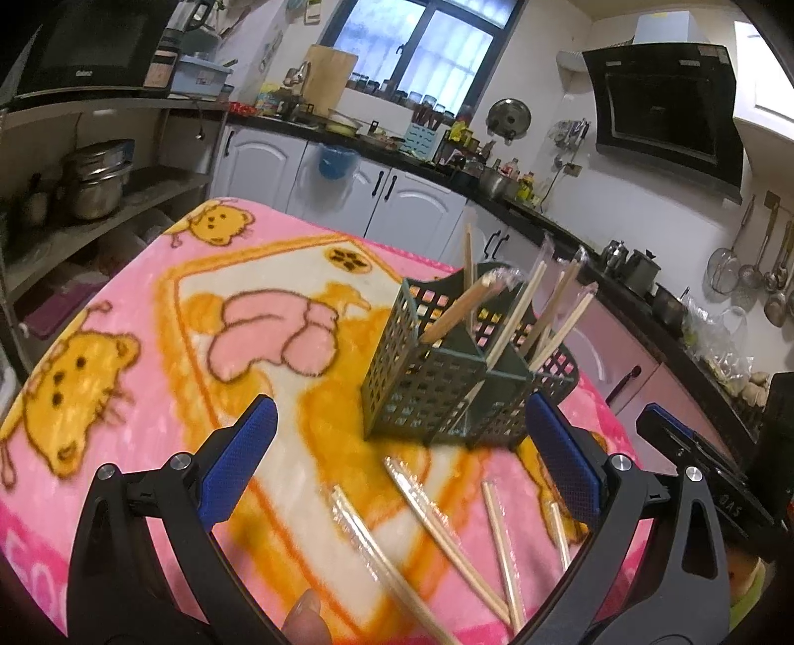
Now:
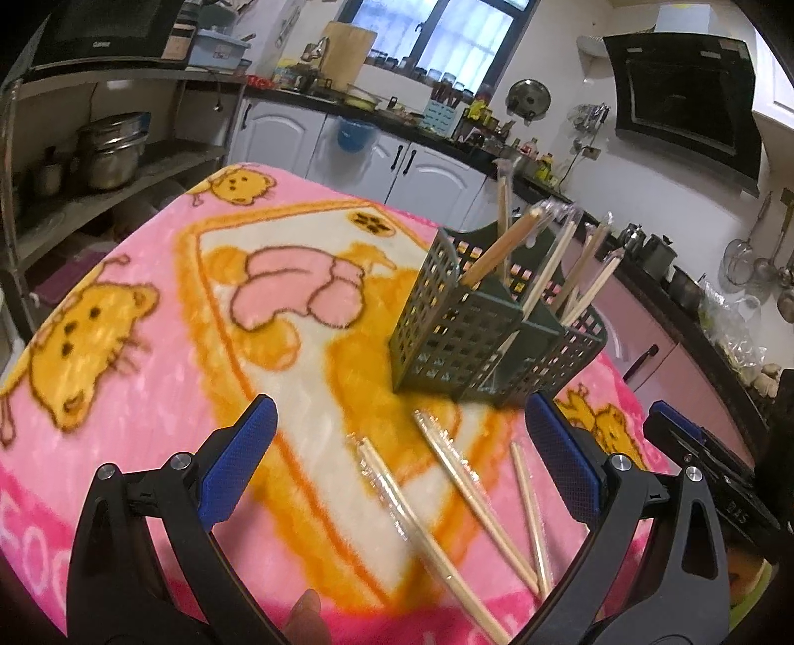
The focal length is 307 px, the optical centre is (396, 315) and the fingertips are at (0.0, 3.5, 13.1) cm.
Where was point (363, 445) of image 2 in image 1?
[334, 492]
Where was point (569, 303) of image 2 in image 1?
[541, 342]
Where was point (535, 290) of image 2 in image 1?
[501, 339]
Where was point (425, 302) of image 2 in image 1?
[390, 356]
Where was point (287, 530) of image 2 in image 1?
[265, 569]
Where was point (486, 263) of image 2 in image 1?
[446, 322]
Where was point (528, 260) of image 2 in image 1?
[496, 306]
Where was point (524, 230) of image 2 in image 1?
[476, 298]
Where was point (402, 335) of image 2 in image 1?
[372, 383]
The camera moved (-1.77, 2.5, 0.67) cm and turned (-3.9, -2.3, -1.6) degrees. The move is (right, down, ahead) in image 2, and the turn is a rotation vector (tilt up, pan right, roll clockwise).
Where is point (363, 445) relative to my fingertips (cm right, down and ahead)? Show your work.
In image 1: (334, 492)
Lens distortion: too large to triangulate
Depth by eye ≈ 19.8 cm
Right of the camera ≈ -2.3 cm
Down from the camera ≈ 9.0 cm
Offset = (right, down, depth) − fingertips = (-2.3, 9.0, 19.8) − (0.0, 3.5, 13.1) = (-2.3, 5.5, 6.7) cm
Between the fingers? no
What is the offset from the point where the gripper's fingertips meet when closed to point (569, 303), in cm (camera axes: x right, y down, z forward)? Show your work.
In image 1: (541, 342)
Lens distortion: too large to triangulate
Depth by eye ≈ 28.1 cm
Right of the camera ≈ 17.9 cm
Down from the camera ≈ -1.2 cm
Offset = (right, down, depth) − fingertips = (17.9, -1.2, 28.1) − (0.0, 3.5, 13.1) = (17.9, -4.7, 15.0) cm
Between the fingers? no
